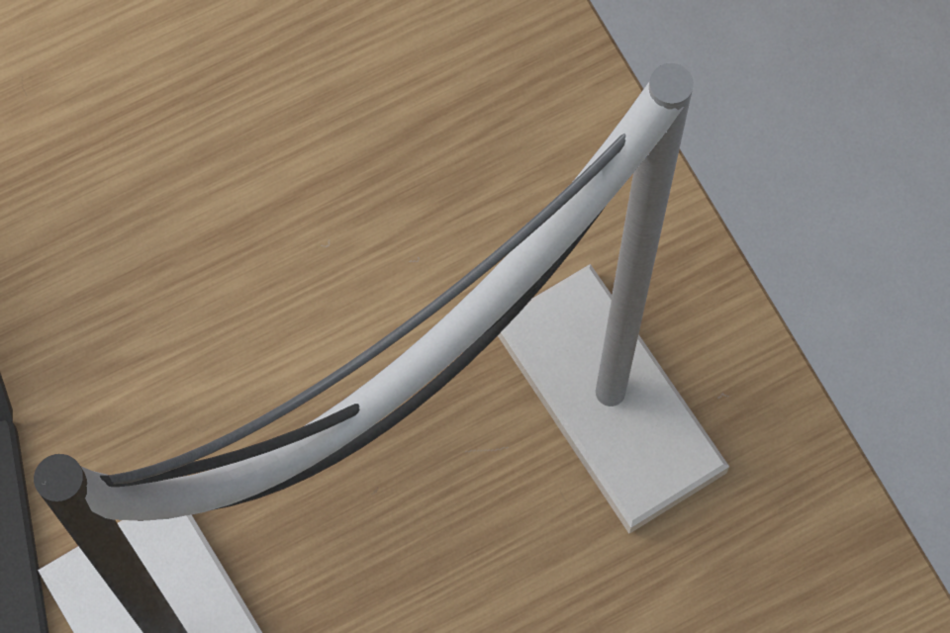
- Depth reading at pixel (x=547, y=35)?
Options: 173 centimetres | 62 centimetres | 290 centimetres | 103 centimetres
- 103 centimetres
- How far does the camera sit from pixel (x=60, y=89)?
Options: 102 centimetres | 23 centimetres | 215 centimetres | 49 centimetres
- 102 centimetres
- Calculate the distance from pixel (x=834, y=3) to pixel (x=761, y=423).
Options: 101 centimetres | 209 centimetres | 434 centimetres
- 101 centimetres
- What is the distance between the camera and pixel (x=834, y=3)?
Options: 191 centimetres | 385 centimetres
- 191 centimetres
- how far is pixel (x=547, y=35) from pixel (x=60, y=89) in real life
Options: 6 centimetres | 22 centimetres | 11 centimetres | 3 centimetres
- 22 centimetres
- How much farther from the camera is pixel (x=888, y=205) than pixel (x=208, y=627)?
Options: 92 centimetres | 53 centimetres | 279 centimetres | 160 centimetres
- 92 centimetres
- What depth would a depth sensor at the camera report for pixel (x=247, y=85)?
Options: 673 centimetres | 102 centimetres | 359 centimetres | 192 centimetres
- 102 centimetres
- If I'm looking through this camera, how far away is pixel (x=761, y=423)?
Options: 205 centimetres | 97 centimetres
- 97 centimetres
